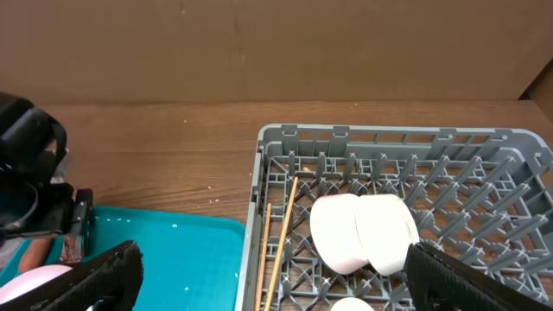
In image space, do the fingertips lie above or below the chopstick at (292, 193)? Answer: The fingertips appear below the chopstick at (292, 193) in the picture.
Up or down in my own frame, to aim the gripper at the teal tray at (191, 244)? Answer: Go down.
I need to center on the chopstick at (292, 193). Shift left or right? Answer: My answer: right.
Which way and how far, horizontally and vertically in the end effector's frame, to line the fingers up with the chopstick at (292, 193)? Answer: It's 2.7 cm to the right and 16.4 cm down.
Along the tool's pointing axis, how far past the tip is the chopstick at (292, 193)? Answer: 30.0 cm or so.
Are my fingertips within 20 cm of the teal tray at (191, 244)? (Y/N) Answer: N
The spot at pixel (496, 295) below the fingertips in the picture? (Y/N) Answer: Y.
